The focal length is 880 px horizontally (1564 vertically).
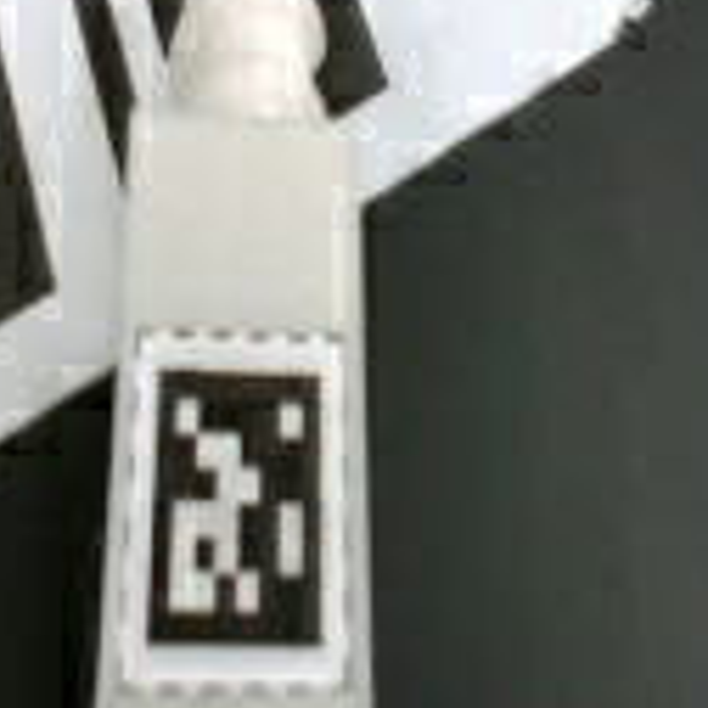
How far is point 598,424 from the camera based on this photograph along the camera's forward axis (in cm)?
14.4

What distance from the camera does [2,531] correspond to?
130mm

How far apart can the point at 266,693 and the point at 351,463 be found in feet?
0.06

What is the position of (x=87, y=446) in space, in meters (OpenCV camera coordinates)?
(-0.041, 0.008, 0.134)

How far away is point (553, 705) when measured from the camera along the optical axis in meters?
0.13

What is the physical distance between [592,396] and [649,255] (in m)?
0.02

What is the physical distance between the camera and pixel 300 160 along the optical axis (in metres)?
0.12

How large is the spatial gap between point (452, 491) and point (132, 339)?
5.4cm

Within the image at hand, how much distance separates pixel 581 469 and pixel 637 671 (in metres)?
0.02

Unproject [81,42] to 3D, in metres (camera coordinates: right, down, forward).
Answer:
(-0.047, -0.031, 0.155)

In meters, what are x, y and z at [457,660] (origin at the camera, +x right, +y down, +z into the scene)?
(0.015, 0.026, 0.131)

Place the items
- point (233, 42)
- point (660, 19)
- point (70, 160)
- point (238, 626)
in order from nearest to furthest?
point (238, 626)
point (233, 42)
point (70, 160)
point (660, 19)

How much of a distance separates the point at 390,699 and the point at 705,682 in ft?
0.16

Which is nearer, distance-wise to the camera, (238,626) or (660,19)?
(238,626)

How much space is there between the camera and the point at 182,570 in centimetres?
10.0

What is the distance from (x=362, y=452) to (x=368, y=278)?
0.04 m

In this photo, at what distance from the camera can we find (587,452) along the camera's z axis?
14.2 cm

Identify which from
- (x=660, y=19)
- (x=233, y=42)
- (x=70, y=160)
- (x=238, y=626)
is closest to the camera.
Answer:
(x=238, y=626)

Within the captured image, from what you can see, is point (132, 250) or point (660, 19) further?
point (660, 19)

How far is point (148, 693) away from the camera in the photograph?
0.10 m

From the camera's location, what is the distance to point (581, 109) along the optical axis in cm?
16.2

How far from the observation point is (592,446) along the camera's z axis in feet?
0.47
